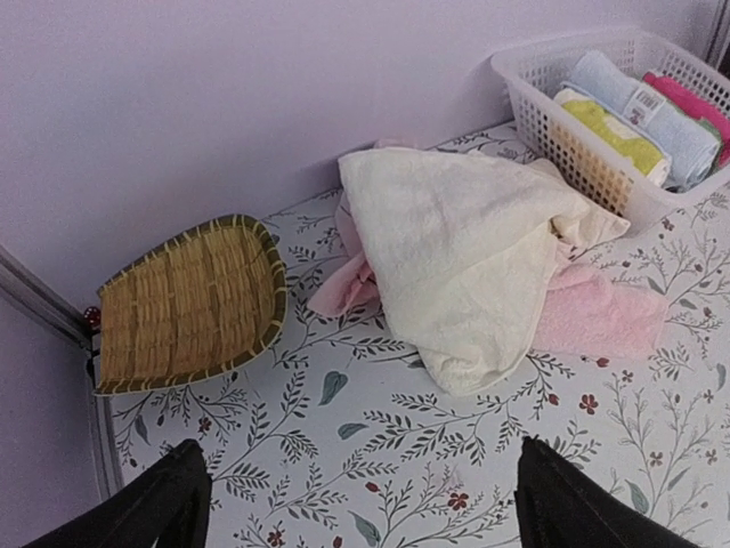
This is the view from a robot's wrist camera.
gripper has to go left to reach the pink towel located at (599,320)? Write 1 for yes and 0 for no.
0
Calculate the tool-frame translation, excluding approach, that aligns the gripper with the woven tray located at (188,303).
Left 17.3 centimetres / down 9.9 centimetres.
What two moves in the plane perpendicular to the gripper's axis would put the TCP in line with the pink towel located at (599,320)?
Right 19.7 centimetres / down 7.2 centimetres.
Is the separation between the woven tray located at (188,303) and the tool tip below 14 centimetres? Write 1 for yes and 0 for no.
0
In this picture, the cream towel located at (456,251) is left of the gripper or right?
Right.
